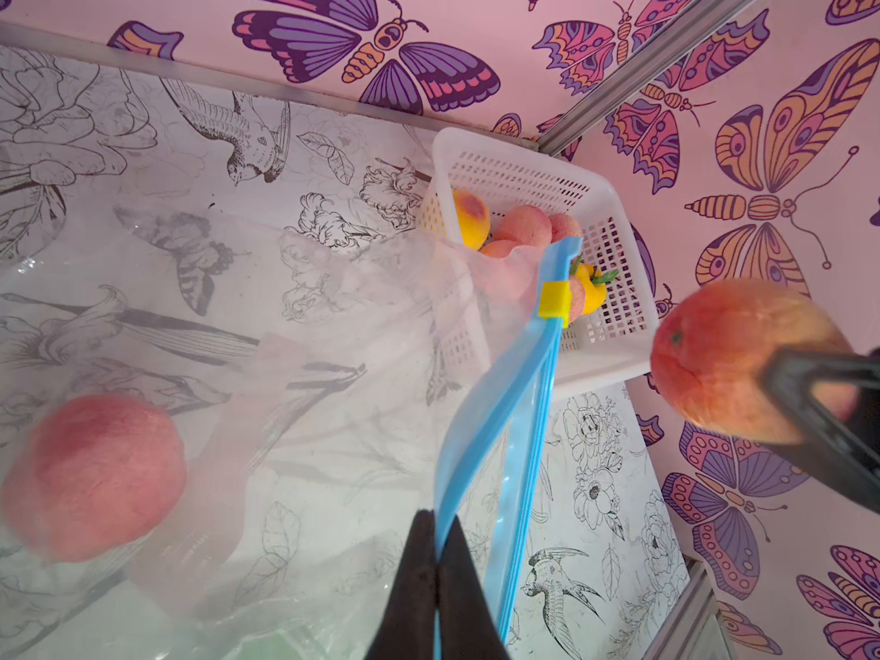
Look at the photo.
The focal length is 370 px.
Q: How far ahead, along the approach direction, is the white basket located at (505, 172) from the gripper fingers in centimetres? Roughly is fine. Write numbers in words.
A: Thirty-eight centimetres.
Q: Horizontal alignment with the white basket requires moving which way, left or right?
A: Right.
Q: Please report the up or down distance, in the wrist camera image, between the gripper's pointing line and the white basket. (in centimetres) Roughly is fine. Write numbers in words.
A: Up four centimetres.
